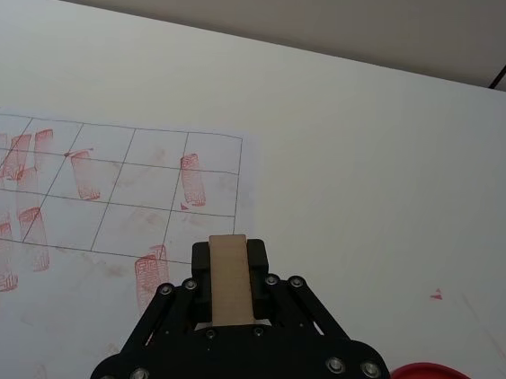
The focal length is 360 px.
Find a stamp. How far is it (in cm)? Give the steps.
Location: (231, 293)
Edge pixels: (210, 281), (249, 279)
Size in the image = sqrt((249 - 210)^2 + (281 - 279)^2) = 39 px
True size ≈ 1.8 cm
Depth = focal length * true size / size in the image = 360 * 1.8 / 39 = 16.6 cm
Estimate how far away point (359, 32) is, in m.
0.34
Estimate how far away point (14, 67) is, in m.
0.29
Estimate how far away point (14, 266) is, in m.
0.20
